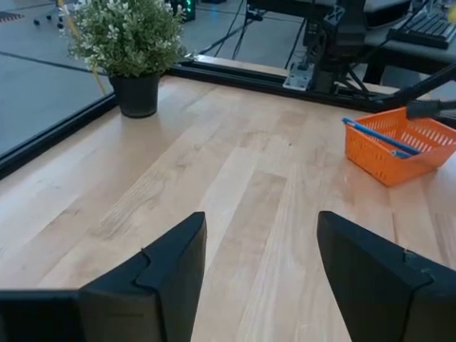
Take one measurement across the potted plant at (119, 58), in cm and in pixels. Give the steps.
Actual size ~ 13.4 cm
Opposite edges: (85, 58), (178, 58)
Size in pixels = 178 - 85 = 93 px
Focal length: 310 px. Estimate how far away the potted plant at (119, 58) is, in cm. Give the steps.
Depth = focal length * actual size / size in pixels = 310 * 13.4 / 93 = 44.7 cm
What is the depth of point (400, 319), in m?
0.063
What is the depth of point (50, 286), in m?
0.281
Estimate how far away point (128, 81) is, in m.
0.489
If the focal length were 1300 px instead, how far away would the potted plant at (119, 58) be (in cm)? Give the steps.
Depth = focal length * actual size / size in pixels = 1300 * 13.4 / 93 = 187.3 cm
